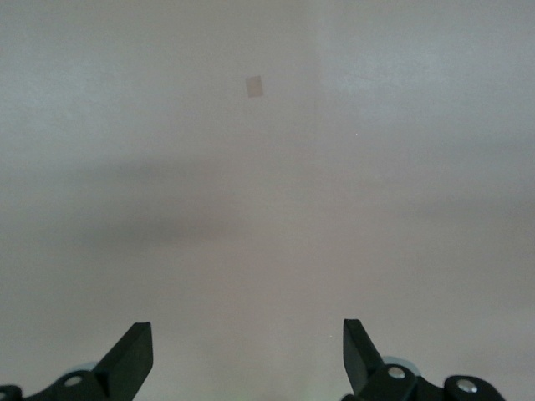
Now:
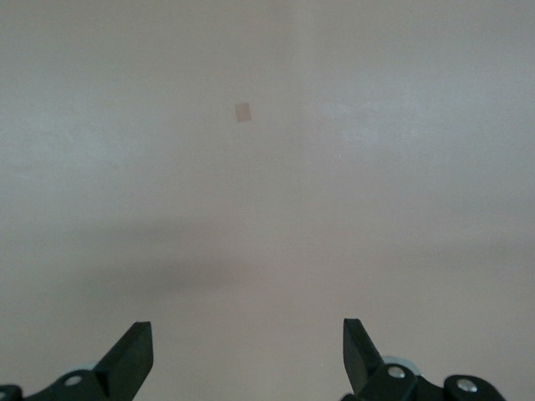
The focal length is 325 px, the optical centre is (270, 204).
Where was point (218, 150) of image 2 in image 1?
[228, 128]
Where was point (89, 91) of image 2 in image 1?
[86, 63]
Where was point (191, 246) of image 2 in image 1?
[203, 226]
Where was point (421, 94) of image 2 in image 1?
[447, 67]
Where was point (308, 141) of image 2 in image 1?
[324, 119]
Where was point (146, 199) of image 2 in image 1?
[154, 179]
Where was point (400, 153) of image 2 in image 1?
[420, 131]
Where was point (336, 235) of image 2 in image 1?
[349, 215]
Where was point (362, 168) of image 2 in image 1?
[379, 147]
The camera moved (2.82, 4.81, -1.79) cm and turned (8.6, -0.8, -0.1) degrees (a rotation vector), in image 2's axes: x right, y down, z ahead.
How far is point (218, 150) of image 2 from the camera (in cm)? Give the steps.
In image 1: (228, 128)
Lens distortion: small
Without the rotation = (228, 128) rotated by (-8.6, 0.8, 0.1) degrees = (234, 178)
Shift in y = 178 - 150 = 28 px
Pixels from centre = 178 - 204 = -26 px
Depth = (focal length * move down - pixels from centre * move ahead) / shift = (325 * 4.81 - (-26) * (-1.79)) / 28 = (1563.25 - 46.54) / 28 = 1516.71 / 28 = 54.2 cm
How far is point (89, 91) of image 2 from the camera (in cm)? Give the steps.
In image 1: (86, 63)
Lens distortion: small
Without the rotation = (86, 63) rotated by (-8.6, 0.8, 0.1) degrees = (101, 118)
Shift in y = 118 - 91 = 27 px
Pixels from centre = 118 - 204 = -86 px
Depth = (focal length * move down - pixels from centre * move ahead) / shift = (325 * 4.81 - (-86) * (-1.79)) / 27 = (1563.25 - 153.94) / 27 = 1409.31 / 27 = 52.2 cm
